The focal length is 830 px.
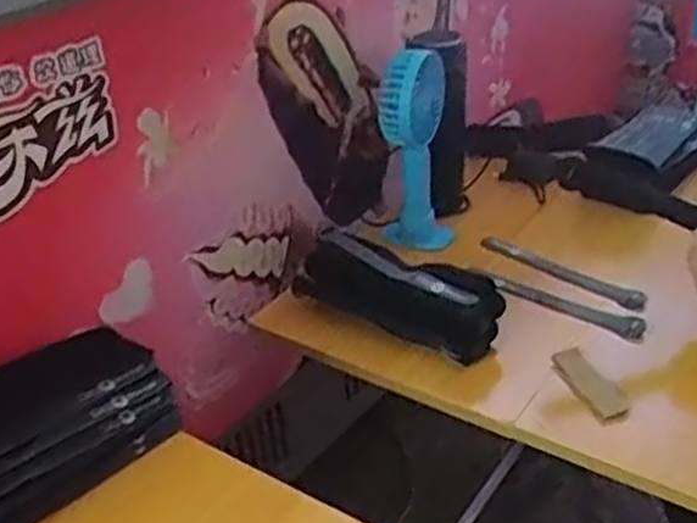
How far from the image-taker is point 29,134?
2.106 ft

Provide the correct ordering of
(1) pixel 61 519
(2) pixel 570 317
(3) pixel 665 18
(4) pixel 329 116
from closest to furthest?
(1) pixel 61 519 < (2) pixel 570 317 < (4) pixel 329 116 < (3) pixel 665 18

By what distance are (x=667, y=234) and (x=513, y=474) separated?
21.37 inches

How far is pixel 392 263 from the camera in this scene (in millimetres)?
814

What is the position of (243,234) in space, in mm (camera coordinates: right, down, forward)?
(-110, -28, 870)

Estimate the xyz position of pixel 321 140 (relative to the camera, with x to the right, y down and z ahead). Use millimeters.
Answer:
(-31, -134, 930)

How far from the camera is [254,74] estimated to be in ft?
2.66

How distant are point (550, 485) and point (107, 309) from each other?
2.373 ft

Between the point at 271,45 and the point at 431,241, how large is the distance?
29.0 cm

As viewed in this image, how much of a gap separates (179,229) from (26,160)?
184mm

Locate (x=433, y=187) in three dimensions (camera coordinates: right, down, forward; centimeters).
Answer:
(9.5, -8.3, 93.7)

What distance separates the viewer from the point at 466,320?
0.77 m

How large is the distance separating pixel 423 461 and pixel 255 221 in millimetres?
585

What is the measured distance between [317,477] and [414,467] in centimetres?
16.7

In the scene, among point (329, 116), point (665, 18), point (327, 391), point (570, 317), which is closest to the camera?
point (570, 317)

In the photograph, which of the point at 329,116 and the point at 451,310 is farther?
the point at 329,116

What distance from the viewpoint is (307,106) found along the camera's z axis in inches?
34.98

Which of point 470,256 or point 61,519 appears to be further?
point 470,256

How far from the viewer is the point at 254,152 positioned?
85.4cm

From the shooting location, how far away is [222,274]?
0.88 m

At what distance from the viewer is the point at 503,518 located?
1.25 meters

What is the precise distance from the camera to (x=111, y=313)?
77.1 cm

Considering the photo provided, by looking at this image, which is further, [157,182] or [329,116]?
[329,116]
